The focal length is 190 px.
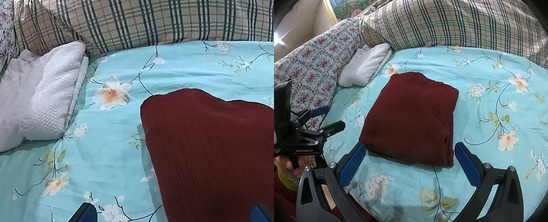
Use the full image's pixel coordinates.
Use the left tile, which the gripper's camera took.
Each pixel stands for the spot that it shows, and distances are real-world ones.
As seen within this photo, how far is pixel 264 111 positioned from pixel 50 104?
43.8 cm

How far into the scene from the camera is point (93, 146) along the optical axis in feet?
1.151

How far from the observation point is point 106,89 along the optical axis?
0.476 meters

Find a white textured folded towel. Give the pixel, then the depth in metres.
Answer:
(35, 104), 0.396 metres

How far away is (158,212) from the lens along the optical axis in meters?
0.232

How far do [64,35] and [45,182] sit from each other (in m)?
0.451

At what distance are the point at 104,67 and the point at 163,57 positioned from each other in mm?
172

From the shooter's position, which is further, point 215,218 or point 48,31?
point 48,31

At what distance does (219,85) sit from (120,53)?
0.309 metres

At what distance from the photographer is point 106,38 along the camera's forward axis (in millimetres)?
554

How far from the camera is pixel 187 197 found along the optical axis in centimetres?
18.1

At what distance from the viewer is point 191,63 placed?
1.608 ft

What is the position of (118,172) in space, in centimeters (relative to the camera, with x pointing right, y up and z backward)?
(-3.3, -9.8, -29.8)

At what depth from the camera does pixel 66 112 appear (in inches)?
16.97

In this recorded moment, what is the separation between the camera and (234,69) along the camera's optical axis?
0.441 metres

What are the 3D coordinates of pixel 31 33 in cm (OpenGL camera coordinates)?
(-37.6, 28.5, -55.3)

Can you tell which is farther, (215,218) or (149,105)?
(149,105)

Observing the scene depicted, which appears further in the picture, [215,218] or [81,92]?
[81,92]
